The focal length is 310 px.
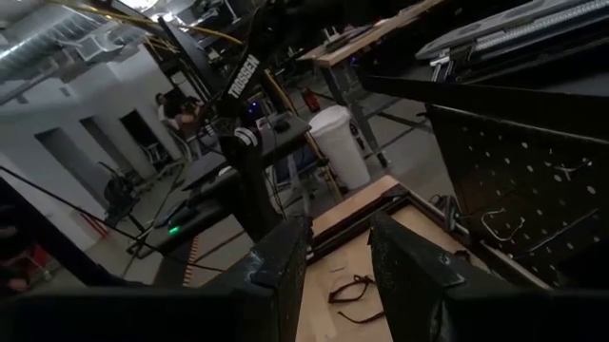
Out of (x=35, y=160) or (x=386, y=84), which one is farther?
(x=35, y=160)

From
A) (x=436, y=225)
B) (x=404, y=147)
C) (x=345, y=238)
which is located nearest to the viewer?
(x=436, y=225)

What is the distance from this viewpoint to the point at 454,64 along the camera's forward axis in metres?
0.278

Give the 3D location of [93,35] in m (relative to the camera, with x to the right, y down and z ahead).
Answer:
(-3.434, -2.222, 4.940)

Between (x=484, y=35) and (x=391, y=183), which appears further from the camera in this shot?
(x=391, y=183)

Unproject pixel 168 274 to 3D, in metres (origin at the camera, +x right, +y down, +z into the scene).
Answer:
(-1.467, 1.076, 3.279)

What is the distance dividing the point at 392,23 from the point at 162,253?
7.897 ft

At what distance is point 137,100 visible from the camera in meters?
5.693

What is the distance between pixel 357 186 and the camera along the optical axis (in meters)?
2.898

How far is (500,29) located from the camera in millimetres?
267

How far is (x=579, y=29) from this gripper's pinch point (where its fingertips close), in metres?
0.229

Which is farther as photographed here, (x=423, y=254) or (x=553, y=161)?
(x=553, y=161)

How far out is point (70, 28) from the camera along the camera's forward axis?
4.450 metres

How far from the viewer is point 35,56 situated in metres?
4.532

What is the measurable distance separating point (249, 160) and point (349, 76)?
242.2 cm

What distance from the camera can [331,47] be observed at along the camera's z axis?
9.781ft

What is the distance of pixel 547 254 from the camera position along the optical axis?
39.9cm

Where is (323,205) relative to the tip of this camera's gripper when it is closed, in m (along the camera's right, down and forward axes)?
(0.134, 0.268, 2.629)

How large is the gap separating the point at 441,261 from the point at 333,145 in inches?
104.15

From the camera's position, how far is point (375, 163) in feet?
10.515

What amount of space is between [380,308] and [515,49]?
51.0cm

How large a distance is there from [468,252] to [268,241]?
63.4 cm

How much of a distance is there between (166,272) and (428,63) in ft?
11.946

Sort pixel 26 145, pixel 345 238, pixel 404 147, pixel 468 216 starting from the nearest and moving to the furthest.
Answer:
pixel 468 216, pixel 345 238, pixel 404 147, pixel 26 145

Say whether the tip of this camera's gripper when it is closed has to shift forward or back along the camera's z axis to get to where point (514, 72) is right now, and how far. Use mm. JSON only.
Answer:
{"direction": "forward", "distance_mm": 109}

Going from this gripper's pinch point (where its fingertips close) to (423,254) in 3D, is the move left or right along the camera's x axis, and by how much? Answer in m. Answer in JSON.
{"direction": "right", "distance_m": 0.017}

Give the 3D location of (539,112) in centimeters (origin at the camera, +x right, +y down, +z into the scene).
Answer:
(12.9, -3.4, 17.0)
